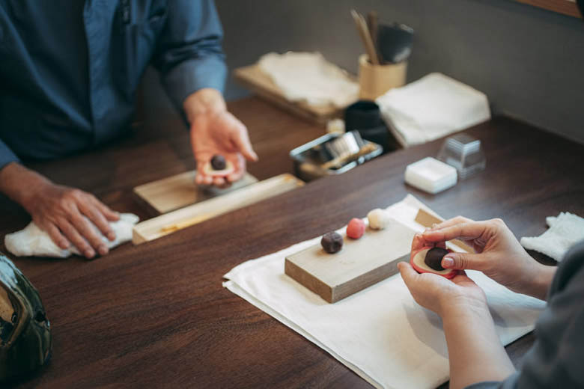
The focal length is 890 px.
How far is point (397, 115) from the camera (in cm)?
166.9
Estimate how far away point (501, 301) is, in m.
1.172
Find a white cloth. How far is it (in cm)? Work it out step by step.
Position in the image: (50, 249)
Edges: (7, 246), (137, 222)
Size in the image = √((137 − 7)² + (246 − 222)²) = 132 px
Real size ≈ 20.4 cm
Depth = focal length × real size ÷ size in the image = 890 × 20.4 ÷ 132 = 137.5 cm
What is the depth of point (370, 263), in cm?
121.8
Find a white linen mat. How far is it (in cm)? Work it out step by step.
Position in the image: (376, 316)
Edges: (223, 285), (531, 330)
Size in the image = √((531 − 223)² + (330 − 285)²) = 311 px
Real size ≈ 40.3 cm
Depth = focal length × real size ÷ size in the image = 890 × 40.3 ÷ 311 = 115.3 cm
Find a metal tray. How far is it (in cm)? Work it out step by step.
Position in the image: (326, 154)
Edges: (294, 163), (379, 145)
Size in the image = √((379 − 294)² + (163 − 145)²) = 87 px
Real size ≈ 15.5 cm
Depth = focal length × real size ÷ size in the image = 890 × 15.5 ÷ 87 = 158.6 cm
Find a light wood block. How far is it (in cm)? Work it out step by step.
Position in the image: (213, 208)
Edges: (132, 236), (296, 178)
Size in the image = √((296 − 132)² + (236 − 178)²) = 174 px
Real size ≈ 28.8 cm
Depth = focal length × real size ÷ size in the image = 890 × 28.8 ÷ 174 = 147.3 cm
